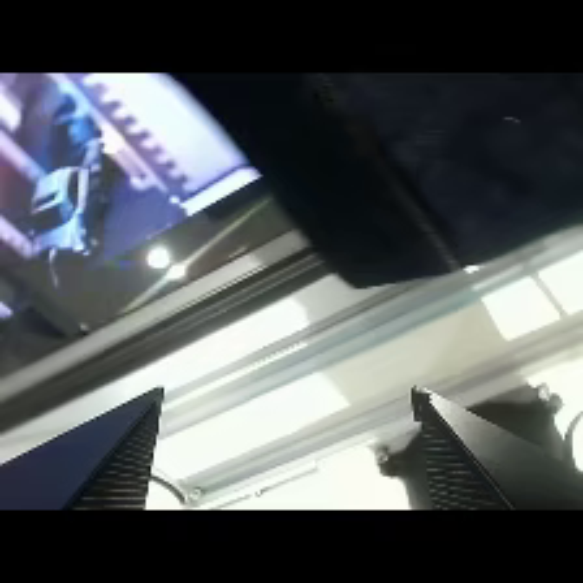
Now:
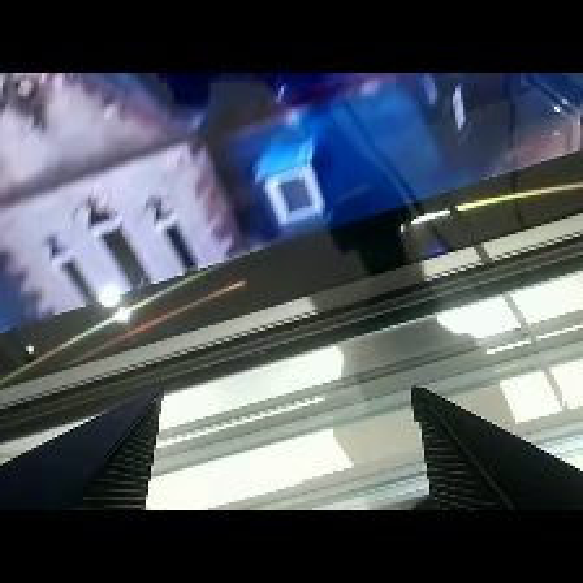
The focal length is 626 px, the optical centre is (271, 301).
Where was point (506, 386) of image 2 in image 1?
[489, 301]
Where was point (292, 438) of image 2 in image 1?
[288, 383]
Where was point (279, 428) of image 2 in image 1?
[272, 375]
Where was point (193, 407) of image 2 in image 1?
[183, 367]
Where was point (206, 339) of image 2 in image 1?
[176, 301]
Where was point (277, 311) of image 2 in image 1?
[237, 263]
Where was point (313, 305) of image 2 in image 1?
[272, 252]
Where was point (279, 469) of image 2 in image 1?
[283, 414]
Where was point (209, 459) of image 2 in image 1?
[213, 413]
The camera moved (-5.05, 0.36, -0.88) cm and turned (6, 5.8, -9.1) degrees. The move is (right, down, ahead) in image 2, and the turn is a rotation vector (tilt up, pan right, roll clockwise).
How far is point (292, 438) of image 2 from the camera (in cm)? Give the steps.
In image 1: (288, 383)
Lens distortion: small
Without the rotation = (288, 383) rotated by (-6, -5.8, 9.1) degrees = (206, 448)
Shift in x = 206 - 292 = -86 px
Pixels from centre = 206 - 271 = -65 px
Depth = (focal length * move right - pixels from centre * move ahead) / shift = (626 * (-5.05) - (-65) * (-0.88)) / (-86) = (-3161.3 - 57.2) / (-86) = -3218.5 / (-86) = 37.4 cm
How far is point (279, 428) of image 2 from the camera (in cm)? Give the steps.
In image 1: (272, 375)
Lens distortion: small
Without the rotation = (272, 375) rotated by (-6, -5.8, 9.1) degrees = (191, 437)
Shift in x = 191 - 279 = -88 px
Pixels from centre = 191 - 271 = -80 px
Depth = (focal length * move right - pixels from centre * move ahead) / shift = (626 * (-5.05) - (-80) * (-0.88)) / (-88) = (-3161.3 - 70.4) / (-88) = -3231.7 / (-88) = 36.7 cm
